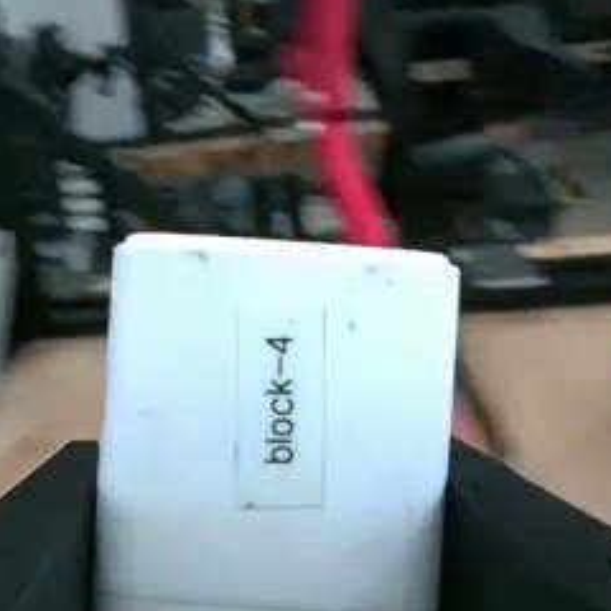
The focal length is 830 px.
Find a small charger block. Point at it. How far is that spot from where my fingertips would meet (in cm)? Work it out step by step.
Where the fingertips would meet: at (274, 486), depth: about 10.9 cm
Small charger block: at (281, 337), depth: about 8.5 cm
Forward = object depth - fingertip depth = 8.5 - 10.9 = -2.4 cm
Right of the fingertips: about -0.2 cm
Down from the fingertips: about -1.9 cm
Straight-line distance = sqrt(forward^2 + right^2 + down^2) = sqrt((-2.4)^2 + (-0.2)^2 + (-1.9)^2) = 3.1 cm
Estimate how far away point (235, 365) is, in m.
0.085
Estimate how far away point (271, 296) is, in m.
0.086
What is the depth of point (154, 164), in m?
1.720
